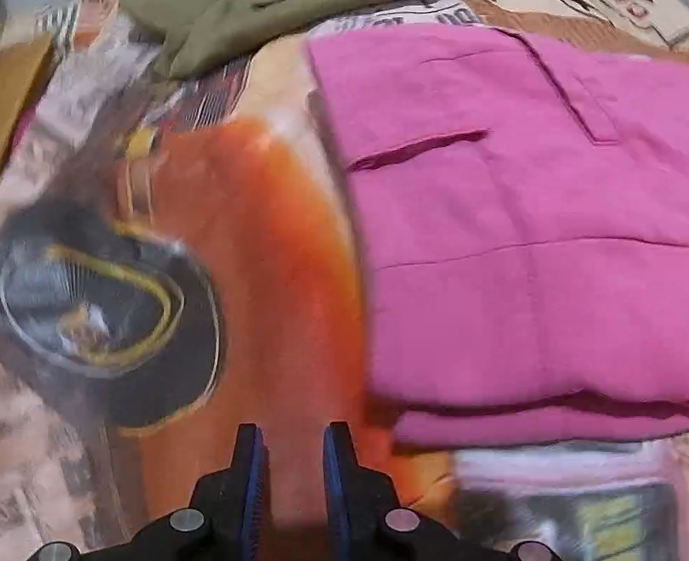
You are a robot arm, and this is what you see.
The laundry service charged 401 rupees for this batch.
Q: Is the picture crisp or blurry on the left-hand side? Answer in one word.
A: Blurry
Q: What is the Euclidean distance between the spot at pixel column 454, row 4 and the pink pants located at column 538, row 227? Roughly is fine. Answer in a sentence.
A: The Euclidean distance from the spot at pixel column 454, row 4 to the pink pants located at column 538, row 227 measures 30 centimeters.
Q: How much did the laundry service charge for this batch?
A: The laundry service charged 401 rupees.
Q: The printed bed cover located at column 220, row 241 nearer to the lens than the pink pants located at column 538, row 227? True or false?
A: False.
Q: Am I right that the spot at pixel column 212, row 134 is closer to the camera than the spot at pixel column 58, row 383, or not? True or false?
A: False.
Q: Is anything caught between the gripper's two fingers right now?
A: No, nothing is held
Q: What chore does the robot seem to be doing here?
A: Folding or sorting clothes
